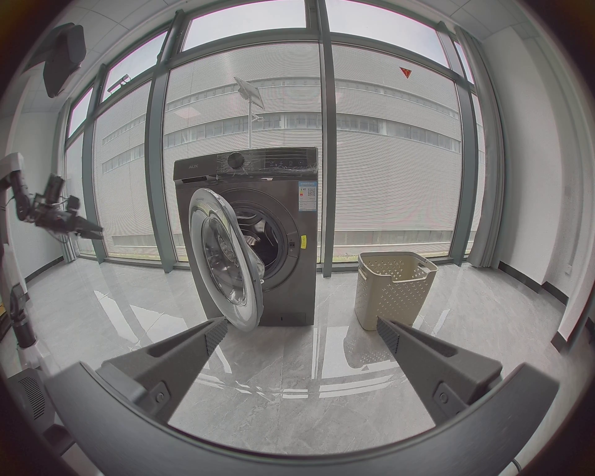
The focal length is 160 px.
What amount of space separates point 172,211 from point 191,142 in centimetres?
64.2

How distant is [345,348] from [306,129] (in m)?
1.397

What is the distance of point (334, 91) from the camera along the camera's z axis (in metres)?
0.842

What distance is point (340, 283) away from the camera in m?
1.178

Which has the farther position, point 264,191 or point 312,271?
point 312,271

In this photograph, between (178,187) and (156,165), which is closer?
(178,187)

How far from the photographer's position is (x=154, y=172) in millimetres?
1036

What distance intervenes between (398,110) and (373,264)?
1253mm

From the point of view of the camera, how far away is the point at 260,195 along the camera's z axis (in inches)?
22.51

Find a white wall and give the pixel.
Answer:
(532,186)

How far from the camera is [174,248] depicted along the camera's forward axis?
133.7 cm

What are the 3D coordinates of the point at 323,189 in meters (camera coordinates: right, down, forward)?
(0.180, -0.345, 1.108)

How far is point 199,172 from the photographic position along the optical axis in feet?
1.744

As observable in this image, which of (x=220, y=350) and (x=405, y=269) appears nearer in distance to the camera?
(x=220, y=350)

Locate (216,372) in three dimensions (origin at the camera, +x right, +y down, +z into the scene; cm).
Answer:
(-34.0, 56.2, 50.4)

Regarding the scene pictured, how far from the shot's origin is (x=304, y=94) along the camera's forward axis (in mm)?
978

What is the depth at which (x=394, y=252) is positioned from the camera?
83.3 cm

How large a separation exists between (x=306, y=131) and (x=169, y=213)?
1388 mm

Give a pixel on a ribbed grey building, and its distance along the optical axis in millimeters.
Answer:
(396, 160), 1100 millimeters
